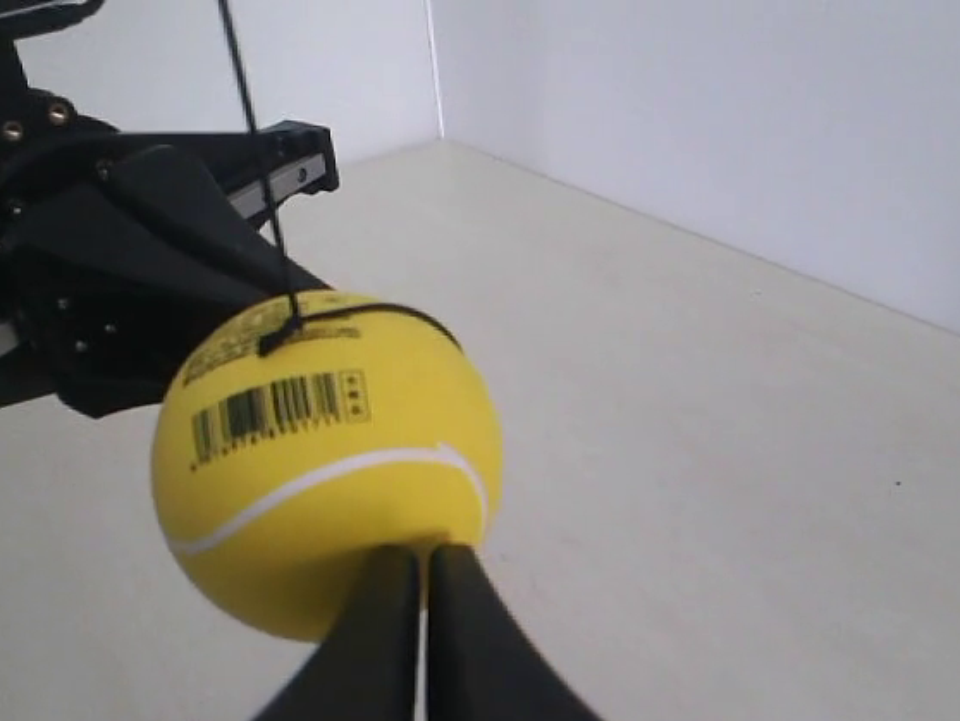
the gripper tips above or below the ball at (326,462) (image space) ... below
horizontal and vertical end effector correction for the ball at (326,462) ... 1.3 centimeters to the left / 2.4 centimeters up
